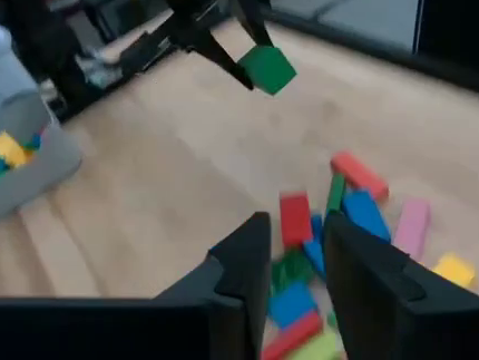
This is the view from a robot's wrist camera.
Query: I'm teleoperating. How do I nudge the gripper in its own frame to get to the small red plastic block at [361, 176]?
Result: 9.7 cm right, then 10.5 cm down, then 27.9 cm forward
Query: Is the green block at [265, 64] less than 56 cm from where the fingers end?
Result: yes
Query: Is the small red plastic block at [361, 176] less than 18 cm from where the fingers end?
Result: no
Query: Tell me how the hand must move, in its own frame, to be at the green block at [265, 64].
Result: 1.2 cm left, then 2.4 cm up, then 23.1 cm forward
